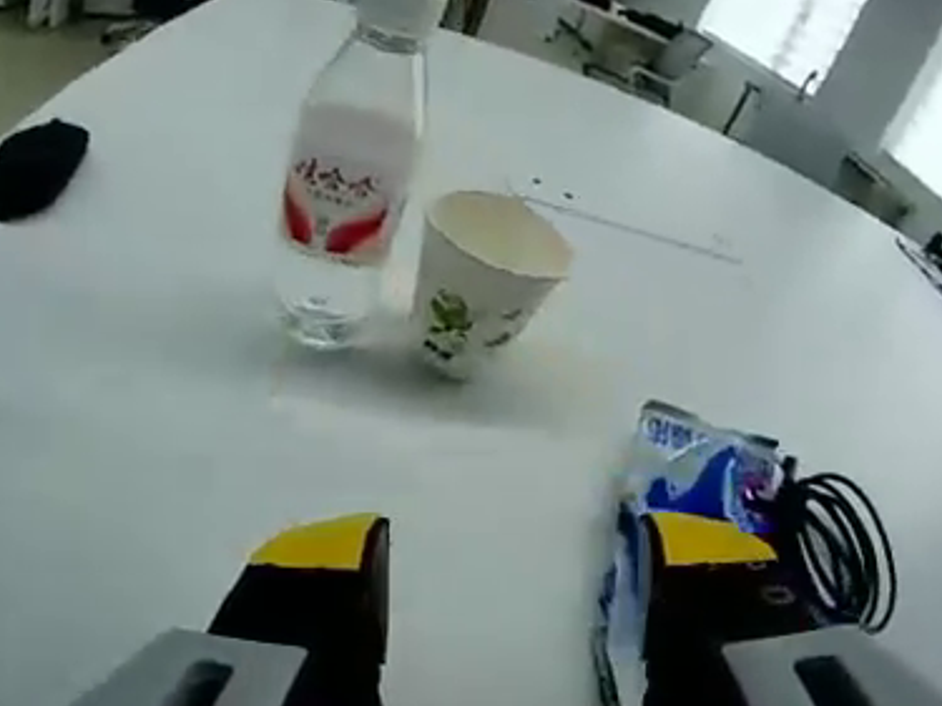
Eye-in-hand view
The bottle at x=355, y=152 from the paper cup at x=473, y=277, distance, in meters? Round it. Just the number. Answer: 0.07
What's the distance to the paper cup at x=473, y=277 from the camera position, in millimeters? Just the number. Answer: 229
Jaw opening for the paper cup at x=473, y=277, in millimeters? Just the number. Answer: 59
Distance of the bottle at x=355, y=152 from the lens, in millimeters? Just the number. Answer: 188
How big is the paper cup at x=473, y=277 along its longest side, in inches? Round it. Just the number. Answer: 4
